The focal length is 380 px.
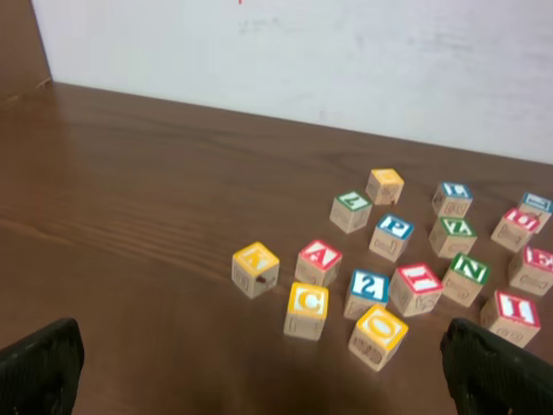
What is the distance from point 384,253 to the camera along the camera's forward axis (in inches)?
14.85

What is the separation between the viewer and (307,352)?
290 mm

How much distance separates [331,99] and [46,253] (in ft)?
1.44

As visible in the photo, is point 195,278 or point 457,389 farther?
point 195,278

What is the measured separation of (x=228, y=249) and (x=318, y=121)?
0.32m

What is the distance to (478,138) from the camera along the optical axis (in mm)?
574

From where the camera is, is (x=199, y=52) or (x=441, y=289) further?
(x=199, y=52)

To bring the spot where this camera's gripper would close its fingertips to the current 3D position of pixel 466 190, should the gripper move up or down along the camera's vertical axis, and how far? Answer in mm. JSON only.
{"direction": "up", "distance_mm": 53}

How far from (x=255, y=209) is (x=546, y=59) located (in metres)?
0.43

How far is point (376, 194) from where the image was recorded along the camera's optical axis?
0.44 metres

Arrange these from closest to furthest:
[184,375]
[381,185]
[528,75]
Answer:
[184,375], [381,185], [528,75]

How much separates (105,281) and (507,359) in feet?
1.04

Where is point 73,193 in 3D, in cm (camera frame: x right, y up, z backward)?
(-23.1, 1.6, -41.4)

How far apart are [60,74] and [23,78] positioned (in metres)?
0.07

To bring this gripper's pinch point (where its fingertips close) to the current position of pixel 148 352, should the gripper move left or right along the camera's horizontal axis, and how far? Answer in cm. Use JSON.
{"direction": "left", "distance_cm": 9.1}

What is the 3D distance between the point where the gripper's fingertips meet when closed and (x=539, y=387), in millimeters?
58

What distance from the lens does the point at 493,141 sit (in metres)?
0.57

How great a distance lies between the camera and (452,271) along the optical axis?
0.33 metres

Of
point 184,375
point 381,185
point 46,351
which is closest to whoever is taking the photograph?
point 46,351

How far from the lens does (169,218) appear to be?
0.40m

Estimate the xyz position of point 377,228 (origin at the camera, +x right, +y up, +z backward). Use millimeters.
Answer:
(98, -21, -370)

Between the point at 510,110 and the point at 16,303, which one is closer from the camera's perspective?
the point at 16,303

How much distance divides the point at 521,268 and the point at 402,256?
0.10 metres

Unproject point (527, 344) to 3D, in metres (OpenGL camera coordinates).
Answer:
(0.207, -0.113, -0.316)

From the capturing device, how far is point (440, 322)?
0.33m

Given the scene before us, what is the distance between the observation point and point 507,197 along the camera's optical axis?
489 millimetres

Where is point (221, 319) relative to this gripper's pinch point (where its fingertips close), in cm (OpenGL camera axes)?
(-4.0, -5.8, -21.0)
